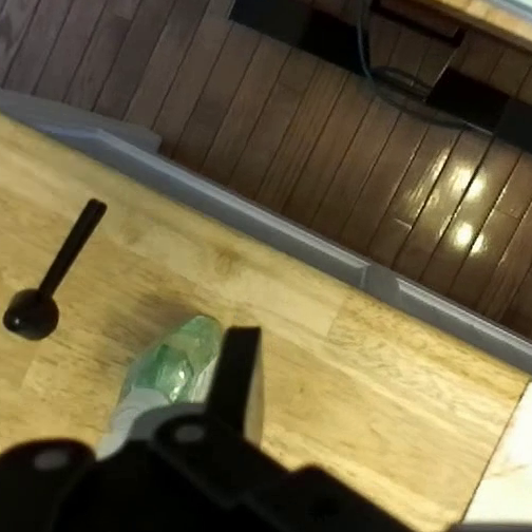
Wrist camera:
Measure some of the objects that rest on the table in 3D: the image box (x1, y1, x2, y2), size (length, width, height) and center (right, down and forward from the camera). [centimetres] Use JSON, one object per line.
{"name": "black device with knobs", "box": [3, 198, 107, 340], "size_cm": [10.7, 3.1, 2.0], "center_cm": [-14.7, 0.0, 55.7]}

